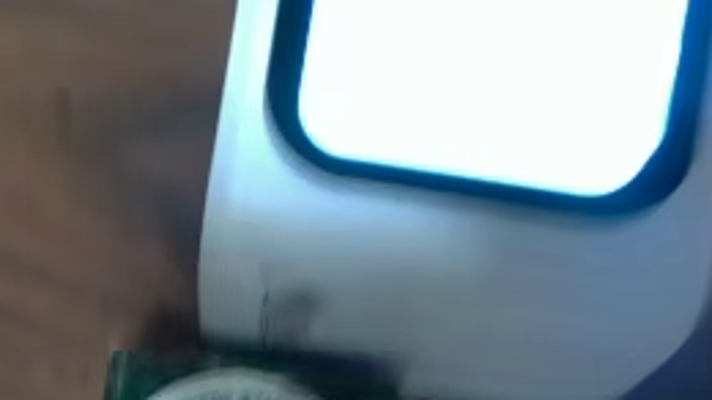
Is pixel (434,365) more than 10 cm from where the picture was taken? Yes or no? Yes.
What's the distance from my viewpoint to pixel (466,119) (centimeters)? The depth is 16.6 cm.
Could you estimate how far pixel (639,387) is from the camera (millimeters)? Looks like 222 mm.
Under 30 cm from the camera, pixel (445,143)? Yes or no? Yes.
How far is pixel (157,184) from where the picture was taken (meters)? 0.225 m from the camera.
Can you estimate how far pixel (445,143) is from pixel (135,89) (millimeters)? It comes to 104 mm.
